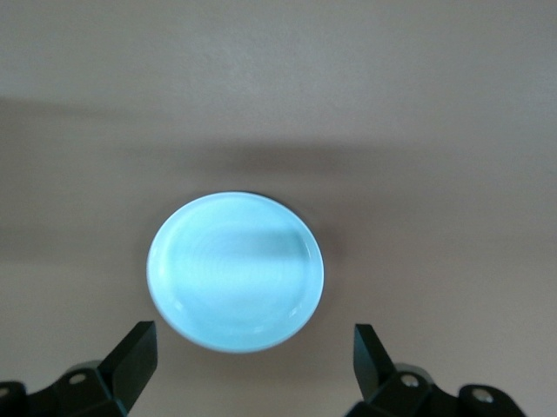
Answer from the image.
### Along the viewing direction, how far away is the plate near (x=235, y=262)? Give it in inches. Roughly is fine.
Somewhere near 14 in.

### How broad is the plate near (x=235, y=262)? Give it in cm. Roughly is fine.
My estimate is 18 cm.

